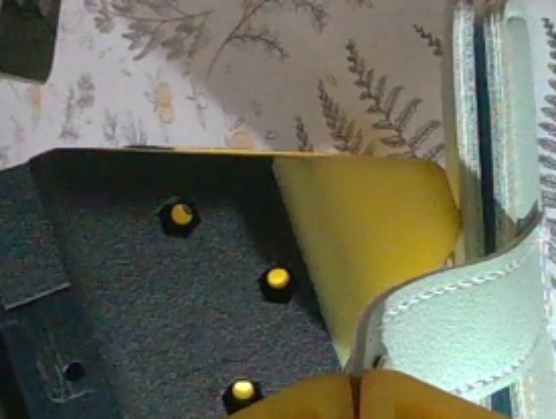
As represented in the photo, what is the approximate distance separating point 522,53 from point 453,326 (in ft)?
0.318

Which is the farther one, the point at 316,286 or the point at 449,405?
the point at 316,286

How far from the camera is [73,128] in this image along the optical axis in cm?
41.8

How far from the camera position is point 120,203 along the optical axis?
118mm

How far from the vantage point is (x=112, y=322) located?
120 mm

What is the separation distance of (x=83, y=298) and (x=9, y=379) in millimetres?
19

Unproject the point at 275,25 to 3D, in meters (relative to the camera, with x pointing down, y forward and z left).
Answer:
(-0.065, 0.274, 0.001)

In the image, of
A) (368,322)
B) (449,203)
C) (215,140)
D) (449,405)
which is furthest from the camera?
(215,140)

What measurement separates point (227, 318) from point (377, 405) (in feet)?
0.133

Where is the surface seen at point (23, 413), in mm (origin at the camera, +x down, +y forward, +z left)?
(31, 128, 39)

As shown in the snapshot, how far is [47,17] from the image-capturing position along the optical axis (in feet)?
0.619

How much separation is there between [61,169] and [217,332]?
0.033 meters

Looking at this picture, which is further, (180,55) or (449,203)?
(180,55)

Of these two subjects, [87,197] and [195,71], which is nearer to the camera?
[87,197]

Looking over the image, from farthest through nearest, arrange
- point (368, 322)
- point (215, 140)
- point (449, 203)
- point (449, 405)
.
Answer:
1. point (215, 140)
2. point (449, 203)
3. point (368, 322)
4. point (449, 405)

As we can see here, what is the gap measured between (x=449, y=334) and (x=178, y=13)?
0.237m

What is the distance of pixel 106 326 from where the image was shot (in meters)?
0.121

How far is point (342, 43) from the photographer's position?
0.817 ft

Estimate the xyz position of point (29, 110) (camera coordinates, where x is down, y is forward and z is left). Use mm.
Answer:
(-57, 461, 142)

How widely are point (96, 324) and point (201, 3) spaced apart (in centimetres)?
21.1

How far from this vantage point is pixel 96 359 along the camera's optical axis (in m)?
0.123

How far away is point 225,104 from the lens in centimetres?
30.6

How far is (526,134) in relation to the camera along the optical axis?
0.587ft
